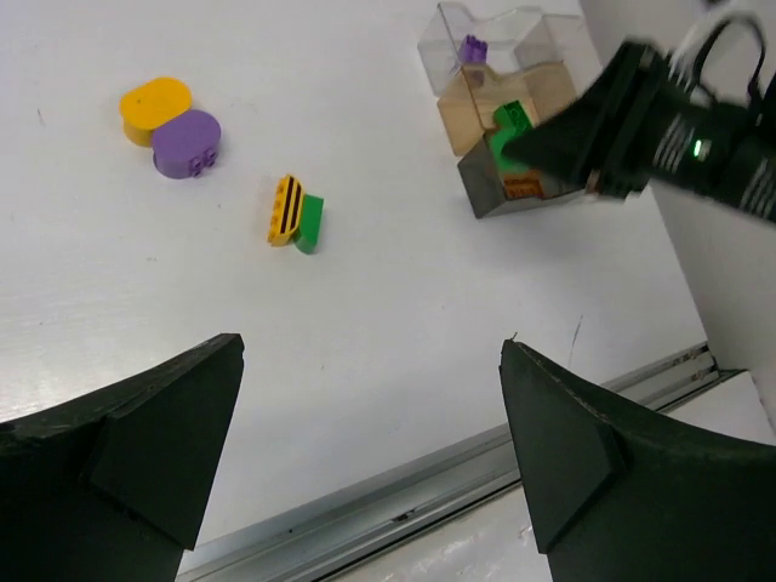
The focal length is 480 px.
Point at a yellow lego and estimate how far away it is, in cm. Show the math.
Location: (286, 211)
Endpoints: (281, 245), (293, 176)
Size in the image = √((293 - 281)² + (245 - 176)²) = 70 px
True size ≈ 6.5 cm
Distance = focal length · true size / size in the image = 480 · 6.5 / 70 = 44.6 cm
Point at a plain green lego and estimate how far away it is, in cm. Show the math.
Location: (308, 233)
Endpoints: (303, 251), (315, 197)
Size in the image = √((315 - 303)² + (251 - 197)²) = 55 px
True size ≈ 5.2 cm
Distance = focal length · true size / size in the image = 480 · 5.2 / 55 = 45.4 cm
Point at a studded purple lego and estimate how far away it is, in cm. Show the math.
Location: (184, 144)
Endpoints: (154, 164), (219, 127)
Size in the image = √((219 - 154)² + (164 - 127)²) = 75 px
True size ≈ 6.6 cm
Distance = focal length · true size / size in the image = 480 · 6.6 / 75 = 42.2 cm
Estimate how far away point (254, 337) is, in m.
0.426
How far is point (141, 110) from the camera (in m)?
0.404
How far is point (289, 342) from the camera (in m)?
0.437
